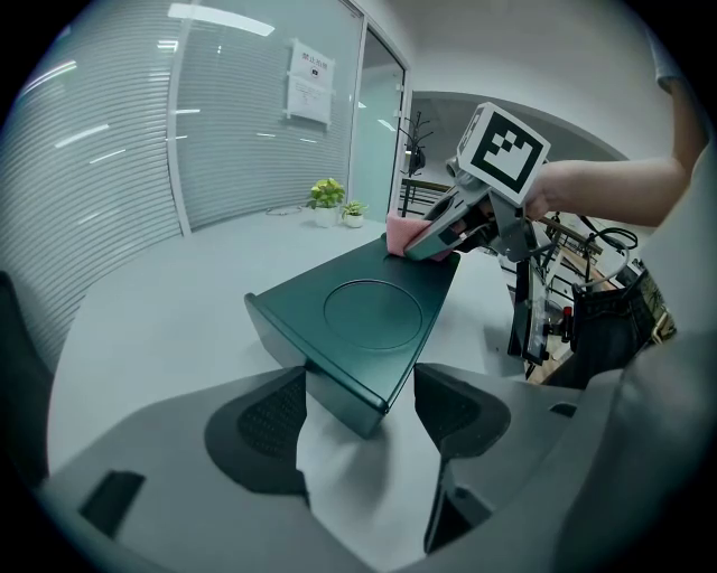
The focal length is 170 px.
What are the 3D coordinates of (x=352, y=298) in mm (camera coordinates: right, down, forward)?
(-5, 11, 145)

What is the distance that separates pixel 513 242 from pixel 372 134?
66.82 inches

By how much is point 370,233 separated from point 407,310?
16.72 inches

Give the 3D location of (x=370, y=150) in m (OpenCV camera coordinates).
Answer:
(0.111, -1.231, 1.291)

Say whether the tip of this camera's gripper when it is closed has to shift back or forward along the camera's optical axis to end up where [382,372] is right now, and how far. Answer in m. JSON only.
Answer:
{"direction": "back", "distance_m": 0.021}

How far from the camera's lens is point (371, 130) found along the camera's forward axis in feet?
3.860

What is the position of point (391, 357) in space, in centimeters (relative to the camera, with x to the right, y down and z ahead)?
(2.1, 4.5, 10.1)

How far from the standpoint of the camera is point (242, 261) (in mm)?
322

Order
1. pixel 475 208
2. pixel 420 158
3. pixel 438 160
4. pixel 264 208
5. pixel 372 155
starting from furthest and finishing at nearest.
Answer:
pixel 438 160
pixel 420 158
pixel 372 155
pixel 264 208
pixel 475 208

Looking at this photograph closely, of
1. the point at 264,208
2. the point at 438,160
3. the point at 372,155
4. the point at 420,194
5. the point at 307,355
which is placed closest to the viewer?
the point at 307,355

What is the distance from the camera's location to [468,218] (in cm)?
14.7

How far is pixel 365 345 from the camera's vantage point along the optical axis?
105 millimetres

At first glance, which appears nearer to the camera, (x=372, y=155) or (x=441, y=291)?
(x=441, y=291)

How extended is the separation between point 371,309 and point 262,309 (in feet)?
0.274

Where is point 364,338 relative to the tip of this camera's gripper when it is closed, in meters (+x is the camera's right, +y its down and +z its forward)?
(-0.004, -0.018, 0.000)

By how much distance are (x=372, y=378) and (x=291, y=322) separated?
0.067 metres

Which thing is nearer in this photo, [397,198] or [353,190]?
[353,190]

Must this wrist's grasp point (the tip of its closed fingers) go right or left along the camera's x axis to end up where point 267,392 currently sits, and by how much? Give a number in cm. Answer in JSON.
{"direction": "left", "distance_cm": 4.1}

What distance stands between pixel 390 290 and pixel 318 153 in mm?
1087

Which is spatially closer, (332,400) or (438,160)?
(332,400)

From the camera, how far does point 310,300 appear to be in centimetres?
13.8

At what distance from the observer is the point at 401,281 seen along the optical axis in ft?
0.565

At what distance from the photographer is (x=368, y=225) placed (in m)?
0.594

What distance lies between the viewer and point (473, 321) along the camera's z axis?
0.223m

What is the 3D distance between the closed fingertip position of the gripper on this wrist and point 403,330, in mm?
34

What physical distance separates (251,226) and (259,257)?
294mm

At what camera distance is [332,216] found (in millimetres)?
517
